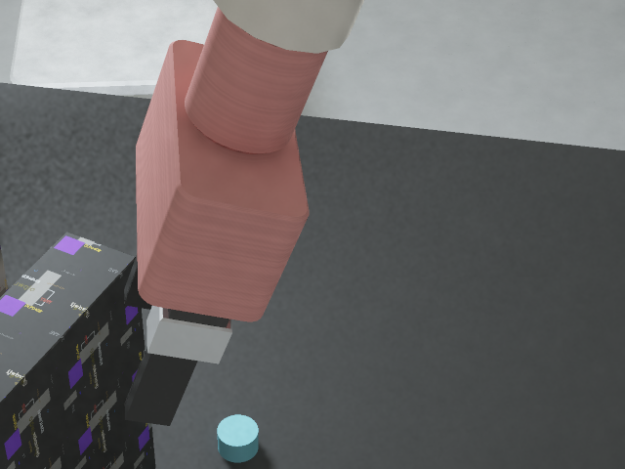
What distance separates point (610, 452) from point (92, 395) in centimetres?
42.4

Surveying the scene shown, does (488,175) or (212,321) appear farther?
(488,175)

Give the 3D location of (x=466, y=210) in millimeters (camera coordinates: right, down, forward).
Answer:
(151, -23, 1235)

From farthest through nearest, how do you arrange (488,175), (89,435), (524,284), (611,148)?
(611,148) > (488,175) > (524,284) > (89,435)

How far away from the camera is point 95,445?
34.31 inches

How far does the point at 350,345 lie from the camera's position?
42.93 inches

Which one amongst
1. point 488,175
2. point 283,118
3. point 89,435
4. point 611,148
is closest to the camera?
point 283,118

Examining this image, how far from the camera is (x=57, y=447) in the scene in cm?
82.1

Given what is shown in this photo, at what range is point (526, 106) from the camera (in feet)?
9.753

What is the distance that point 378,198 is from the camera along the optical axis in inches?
49.04

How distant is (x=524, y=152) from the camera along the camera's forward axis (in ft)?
4.295

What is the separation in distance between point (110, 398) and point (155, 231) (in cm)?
41.8

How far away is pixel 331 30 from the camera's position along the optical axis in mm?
446

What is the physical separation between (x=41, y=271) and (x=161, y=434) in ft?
0.771

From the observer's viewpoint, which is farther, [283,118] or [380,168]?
[380,168]

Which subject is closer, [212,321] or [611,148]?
[212,321]

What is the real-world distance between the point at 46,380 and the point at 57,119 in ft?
1.980

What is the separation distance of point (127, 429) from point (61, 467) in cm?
8.5

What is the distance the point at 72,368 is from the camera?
807 mm

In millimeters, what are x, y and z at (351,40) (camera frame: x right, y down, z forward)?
(97, -489, 3180)

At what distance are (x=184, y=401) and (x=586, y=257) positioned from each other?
0.409 meters

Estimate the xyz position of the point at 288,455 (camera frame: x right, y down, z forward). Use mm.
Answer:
(-19, 175, 996)

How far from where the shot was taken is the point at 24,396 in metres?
0.762
